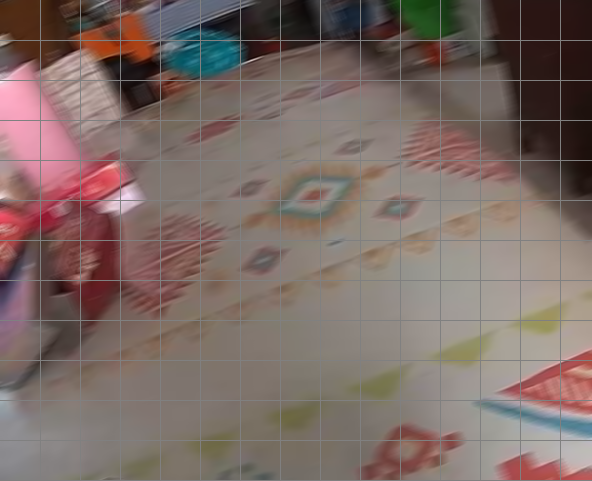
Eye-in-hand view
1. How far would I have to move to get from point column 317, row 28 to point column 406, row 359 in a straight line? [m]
Straight line: 4.33 m.
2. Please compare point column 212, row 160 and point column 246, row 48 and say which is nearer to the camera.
Point column 212, row 160, I think.
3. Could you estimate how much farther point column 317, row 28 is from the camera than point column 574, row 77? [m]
That's about 2.84 m.
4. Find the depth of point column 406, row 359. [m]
Roughly 0.18 m.
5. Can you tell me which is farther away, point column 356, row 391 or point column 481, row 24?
Looks like point column 481, row 24.
